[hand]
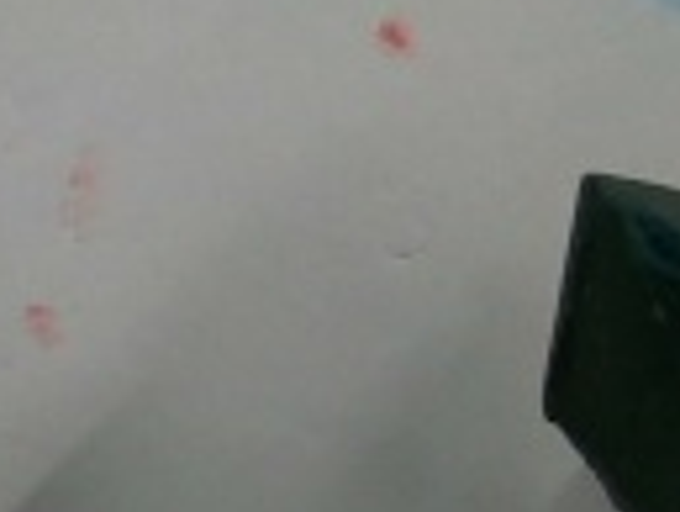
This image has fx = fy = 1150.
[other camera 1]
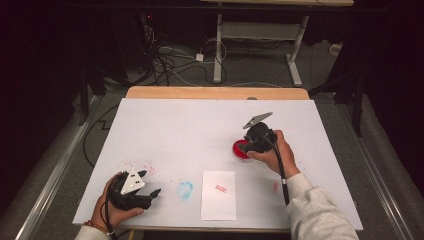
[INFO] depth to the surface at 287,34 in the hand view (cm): 14.5
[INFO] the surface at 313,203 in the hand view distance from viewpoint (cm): 13.3
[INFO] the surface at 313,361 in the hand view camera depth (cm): 12.4
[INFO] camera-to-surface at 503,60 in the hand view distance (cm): 14.2
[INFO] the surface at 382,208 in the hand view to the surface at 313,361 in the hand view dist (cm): 2.0
